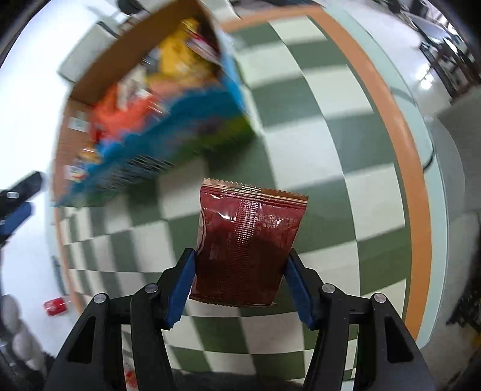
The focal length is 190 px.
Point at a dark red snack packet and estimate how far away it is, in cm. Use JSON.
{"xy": [248, 226], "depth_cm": 10.3}
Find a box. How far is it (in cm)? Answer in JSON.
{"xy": [206, 118], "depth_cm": 15.2}
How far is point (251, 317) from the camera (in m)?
0.21
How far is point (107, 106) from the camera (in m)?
0.24
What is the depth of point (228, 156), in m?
0.22
